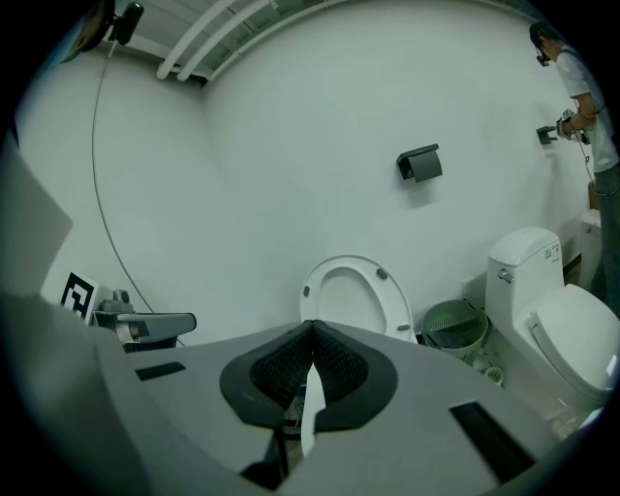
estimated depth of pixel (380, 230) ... 27 inches.
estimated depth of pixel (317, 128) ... 26 inches.
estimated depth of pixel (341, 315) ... 19 inches.
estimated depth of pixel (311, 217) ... 31 inches.
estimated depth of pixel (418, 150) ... 18 inches.
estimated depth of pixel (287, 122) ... 27 inches.
